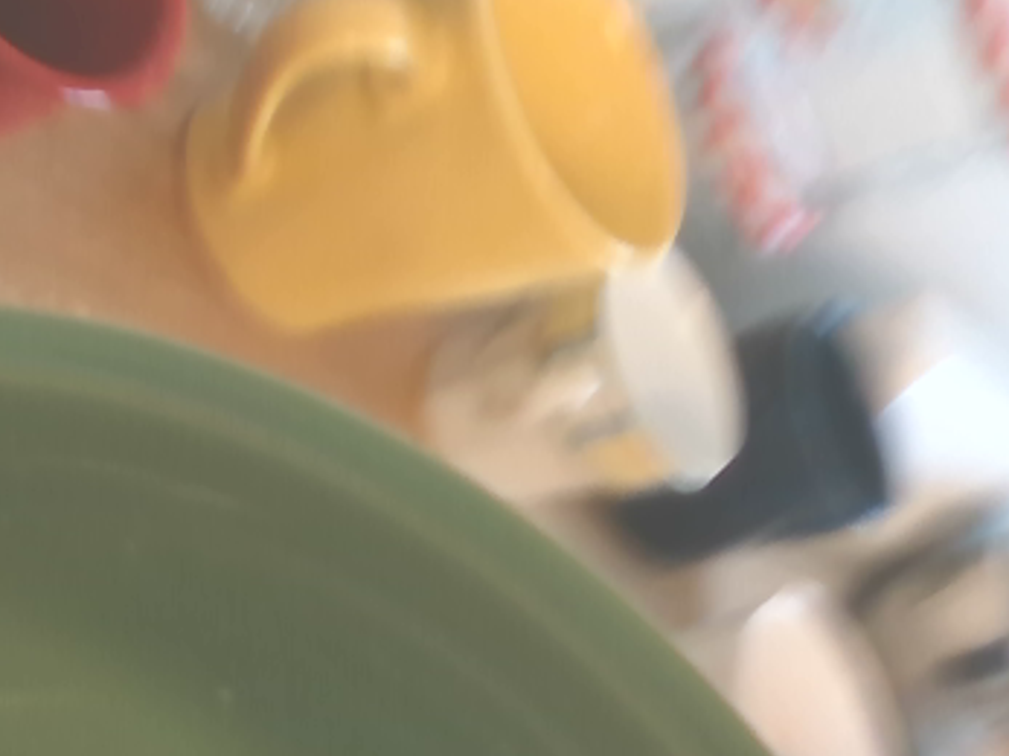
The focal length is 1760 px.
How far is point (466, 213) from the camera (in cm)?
41.5
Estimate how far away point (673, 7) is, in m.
0.553
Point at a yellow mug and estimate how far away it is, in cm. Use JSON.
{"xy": [460, 135], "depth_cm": 40.2}
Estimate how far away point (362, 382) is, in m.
0.508
